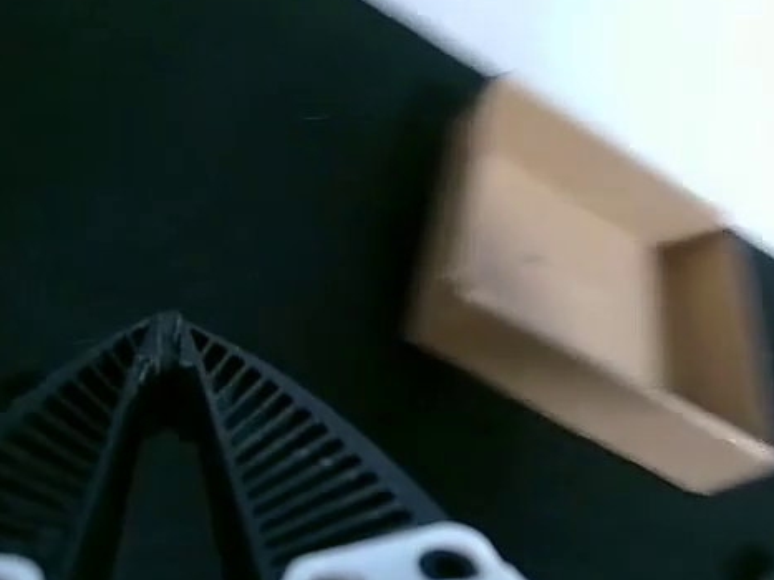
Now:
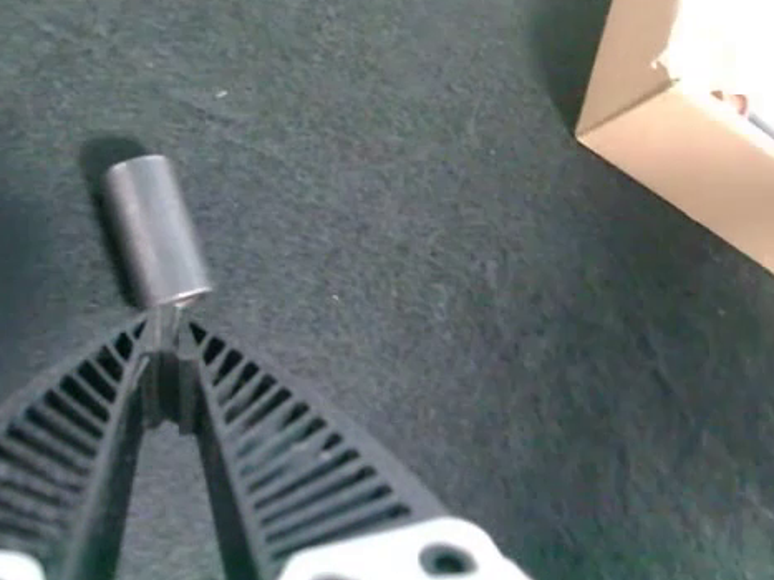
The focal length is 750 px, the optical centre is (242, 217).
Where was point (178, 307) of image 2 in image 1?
hidden
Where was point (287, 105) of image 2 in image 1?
hidden
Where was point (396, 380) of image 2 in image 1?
hidden
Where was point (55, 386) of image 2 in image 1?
on the gripper
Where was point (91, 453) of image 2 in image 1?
on the gripper
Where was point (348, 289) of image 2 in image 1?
hidden
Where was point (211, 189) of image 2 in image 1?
hidden
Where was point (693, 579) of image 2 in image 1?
out of view
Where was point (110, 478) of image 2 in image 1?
on the gripper
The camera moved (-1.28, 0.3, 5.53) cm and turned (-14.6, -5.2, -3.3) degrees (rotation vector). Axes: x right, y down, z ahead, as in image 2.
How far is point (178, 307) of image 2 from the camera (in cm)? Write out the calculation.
Match in image 1: hidden, so can't triangulate
Depth by eye ≈ 16.2 cm
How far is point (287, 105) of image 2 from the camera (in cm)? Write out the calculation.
Match in image 1: hidden, so can't triangulate
Depth by eye ≈ 19.8 cm
